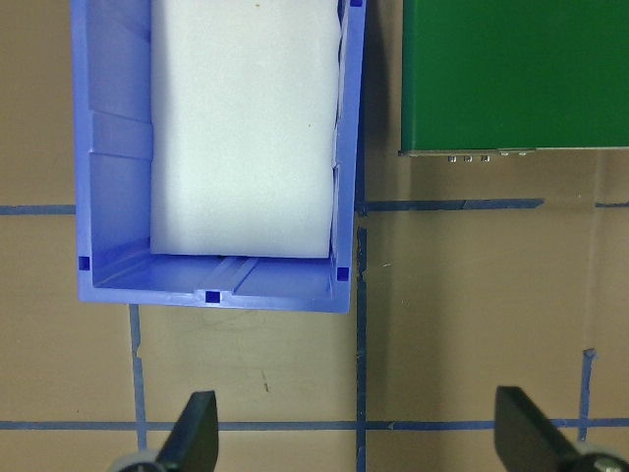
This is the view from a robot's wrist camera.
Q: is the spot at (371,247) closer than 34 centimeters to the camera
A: nope
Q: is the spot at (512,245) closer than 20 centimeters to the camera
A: nope
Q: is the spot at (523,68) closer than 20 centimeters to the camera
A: nope
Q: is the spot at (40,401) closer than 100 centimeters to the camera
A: yep
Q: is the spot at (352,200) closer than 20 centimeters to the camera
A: nope
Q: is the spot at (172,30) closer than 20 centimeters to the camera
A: nope
